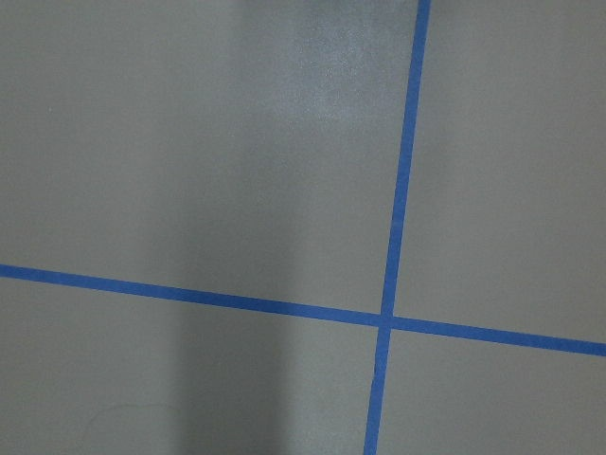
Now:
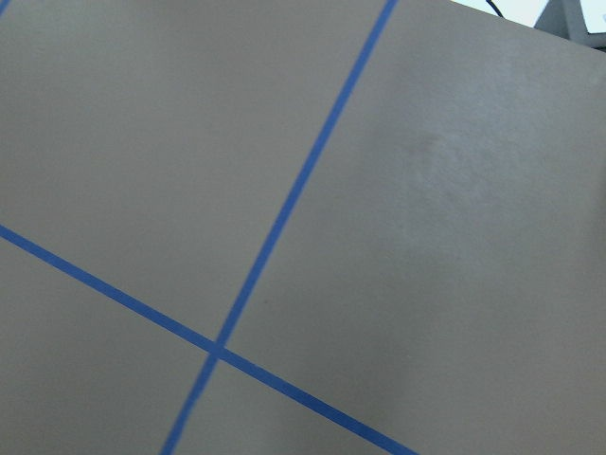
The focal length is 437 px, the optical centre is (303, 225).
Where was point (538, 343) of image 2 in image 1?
[213, 143]
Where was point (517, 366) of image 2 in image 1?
[199, 170]
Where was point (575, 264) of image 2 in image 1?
[230, 57]
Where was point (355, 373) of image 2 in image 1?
[54, 232]
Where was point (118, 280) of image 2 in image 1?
out of view
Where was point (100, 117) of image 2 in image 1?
out of view
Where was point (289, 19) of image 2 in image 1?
out of view
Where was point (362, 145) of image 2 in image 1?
out of view
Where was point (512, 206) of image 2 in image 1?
[160, 19]
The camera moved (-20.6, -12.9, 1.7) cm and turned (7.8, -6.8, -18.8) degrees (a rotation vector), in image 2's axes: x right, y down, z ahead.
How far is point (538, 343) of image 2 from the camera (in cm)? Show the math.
In image 1: (213, 143)
Lens distortion: small
Corrected for the turn = (213, 143) rotated by (-7.8, 6.8, 18.8) degrees = (287, 188)
Shift in x = 287 − 538 = -251 px
Pixels from centre = 287 − 303 = -16 px
Depth = (focal length × move right − pixels from centre × move ahead) / shift = (437 × (-20.6) − (-16) × 1.7) / (-251) = (-9002.2 − (-27.2)) / (-251) = -8975 / (-251) = 35.8 cm
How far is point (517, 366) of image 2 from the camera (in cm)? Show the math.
In image 1: (199, 170)
Lens distortion: small
Corrected for the turn = (199, 170) rotated by (-7.8, 6.8, 18.8) degrees = (266, 208)
Shift in x = 266 − 517 = -251 px
Pixels from centre = 266 − 303 = -37 px
Depth = (focal length × move right − pixels from centre × move ahead) / shift = (437 × (-20.6) − (-37) × 1.7) / (-251) = (-9002.2 − (-62.9)) / (-251) = -8939.3 / (-251) = 35.6 cm
